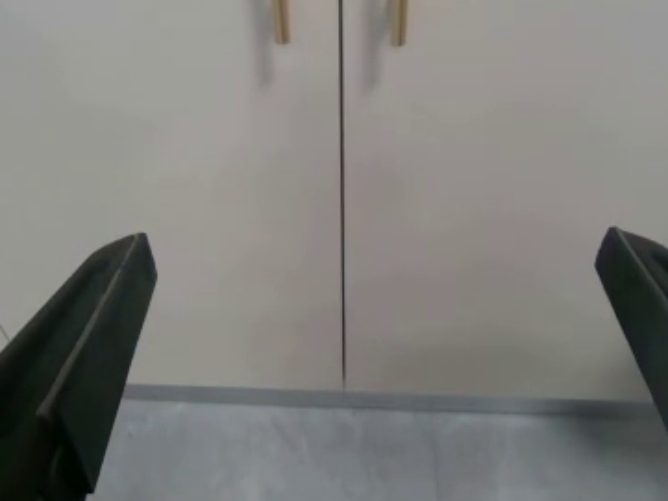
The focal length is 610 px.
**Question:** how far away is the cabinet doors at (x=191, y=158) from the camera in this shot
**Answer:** 19.7 in

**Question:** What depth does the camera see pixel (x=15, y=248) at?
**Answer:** 22.8 in

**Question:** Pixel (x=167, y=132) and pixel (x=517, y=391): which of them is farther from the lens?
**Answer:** pixel (x=517, y=391)

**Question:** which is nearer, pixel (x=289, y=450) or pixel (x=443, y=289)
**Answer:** pixel (x=443, y=289)

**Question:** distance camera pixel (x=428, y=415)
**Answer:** 31.5 in

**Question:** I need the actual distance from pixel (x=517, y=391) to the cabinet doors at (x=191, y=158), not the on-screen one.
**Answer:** 17.6 in

